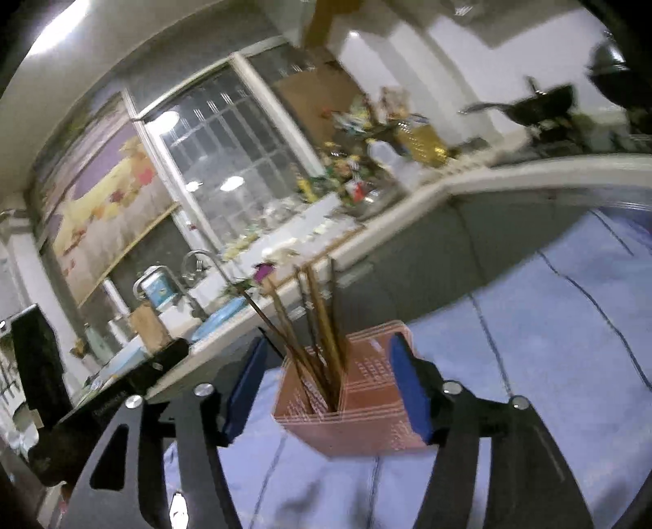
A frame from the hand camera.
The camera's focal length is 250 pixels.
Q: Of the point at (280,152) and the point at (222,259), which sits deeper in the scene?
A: My answer is the point at (280,152).
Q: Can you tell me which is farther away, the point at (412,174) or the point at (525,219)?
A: The point at (412,174) is more distant.
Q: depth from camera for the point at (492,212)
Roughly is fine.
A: I'd estimate 609 millimetres.
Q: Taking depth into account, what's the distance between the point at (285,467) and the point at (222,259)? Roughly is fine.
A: approx 1057 millimetres
